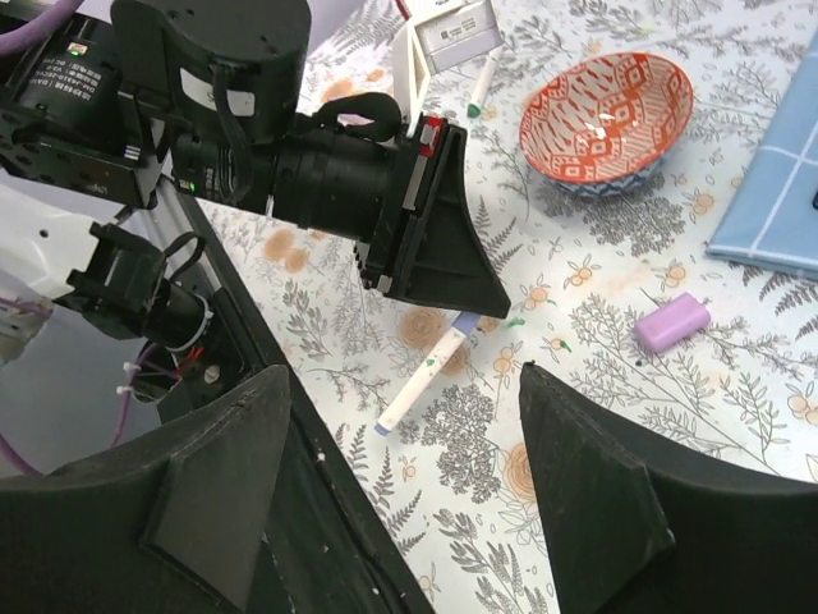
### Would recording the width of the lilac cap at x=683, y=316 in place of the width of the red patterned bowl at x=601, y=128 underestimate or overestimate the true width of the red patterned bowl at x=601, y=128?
Underestimate

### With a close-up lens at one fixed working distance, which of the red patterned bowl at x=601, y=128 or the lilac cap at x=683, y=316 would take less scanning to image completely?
The lilac cap

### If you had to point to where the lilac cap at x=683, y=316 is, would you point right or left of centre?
Right

